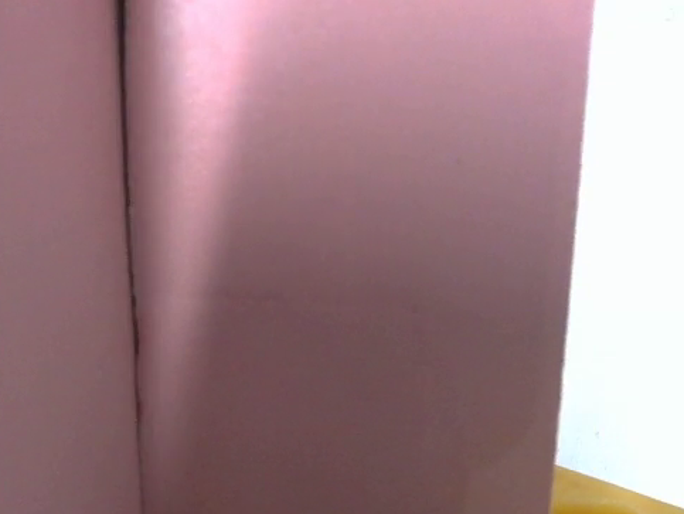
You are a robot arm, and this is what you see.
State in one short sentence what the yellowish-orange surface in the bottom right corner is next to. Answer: The yellowish-orange surface is next to the pink surface, just below the white area.
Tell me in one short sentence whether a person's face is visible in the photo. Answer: No, there is no face in the photo.
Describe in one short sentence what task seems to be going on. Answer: The camera is right up against a pink surface, so the task can't be made out.
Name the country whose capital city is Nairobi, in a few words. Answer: Kenya
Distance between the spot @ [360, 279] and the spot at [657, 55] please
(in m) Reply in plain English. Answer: Just about 0.198 meters.
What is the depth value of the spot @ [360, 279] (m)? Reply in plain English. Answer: Estimated at 0.048 meters.
